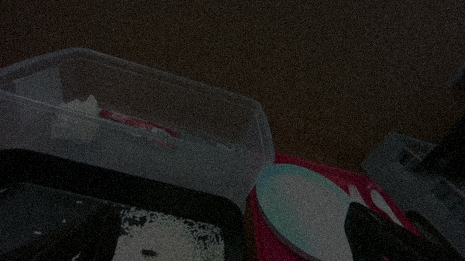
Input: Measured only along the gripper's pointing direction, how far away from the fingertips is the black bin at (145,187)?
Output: 5.5 inches
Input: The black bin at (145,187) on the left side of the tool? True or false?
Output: true
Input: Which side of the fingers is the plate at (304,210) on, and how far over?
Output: right by 4.4 inches
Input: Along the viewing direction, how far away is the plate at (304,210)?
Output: 14.3 inches
